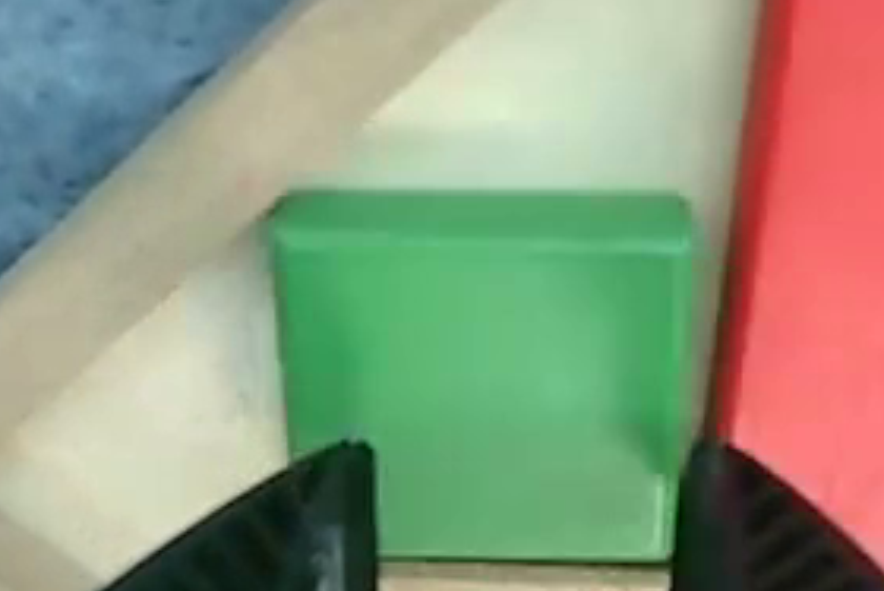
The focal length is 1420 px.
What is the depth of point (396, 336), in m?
0.121
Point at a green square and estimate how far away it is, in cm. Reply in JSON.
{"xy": [497, 339], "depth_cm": 12.1}
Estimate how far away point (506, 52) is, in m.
0.116
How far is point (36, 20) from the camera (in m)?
0.120
